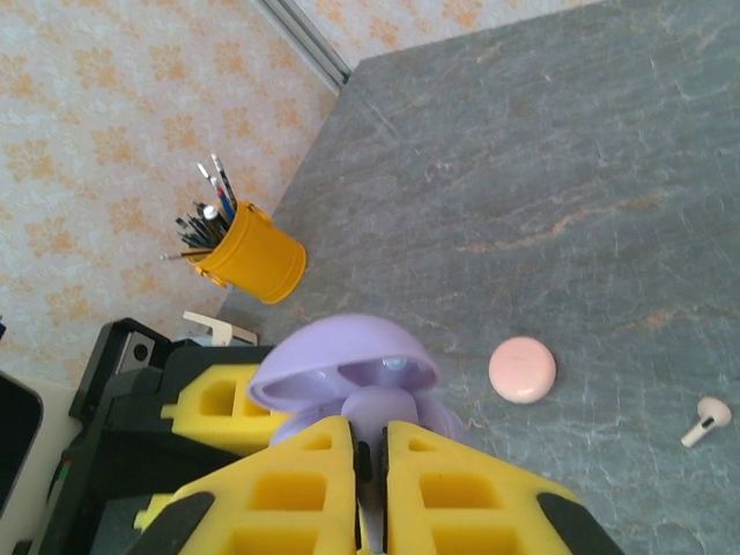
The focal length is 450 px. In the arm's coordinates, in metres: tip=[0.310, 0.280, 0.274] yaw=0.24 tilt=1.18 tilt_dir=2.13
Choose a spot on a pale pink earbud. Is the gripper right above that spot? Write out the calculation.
Pale pink earbud: pixel (707, 420)
Going straight down, the gripper lands at: (640, 541)
Offset right in the picture ≈ 0.055 m
Offset up in the picture ≈ 0.057 m
Picture right, in the arm's axes = (cos(yaw), sin(yaw)) = (cos(0.24), sin(0.24)) = (0.971, 0.238)
Picture up, in the arm's axes = (-sin(yaw), cos(yaw)) = (-0.238, 0.971)
Move = offset right · picture right + offset up · picture up = 0.055 · (0.971, 0.238) + 0.057 · (-0.238, 0.971) = (0.040, 0.068) m
Target = tip + move = (0.310, 0.280) + (0.040, 0.068) = (0.350, 0.348) m
Distance to move = √(0.040² + 0.068²) = 0.079 m
Lined up (within 0.02 m)? 0.079 ≥ 0.02, so no
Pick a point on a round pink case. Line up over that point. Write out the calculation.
Round pink case: pixel (523, 370)
Going straight down, the gripper lands at: (640, 541)
Offset right in the picture ≈ -0.041 m
Offset up in the picture ≈ 0.109 m
Picture right, in the arm's axes = (cos(yaw), sin(yaw)) = (cos(0.24), sin(0.24)) = (0.971, 0.238)
Picture up, in the arm's axes = (-sin(yaw), cos(yaw)) = (-0.238, 0.971)
Move = offset right · picture right + offset up · picture up = -0.041 · (0.971, 0.238) + 0.109 · (-0.238, 0.971) = (-0.066, 0.096) m
Target = tip + move = (0.310, 0.280) + (-0.066, 0.096) = (0.244, 0.376) m
Distance to move = √((-0.066)² + 0.096²) = 0.116 m
Lined up to begin with (within 0.02 m)? 0.116 ≥ 0.02, so no
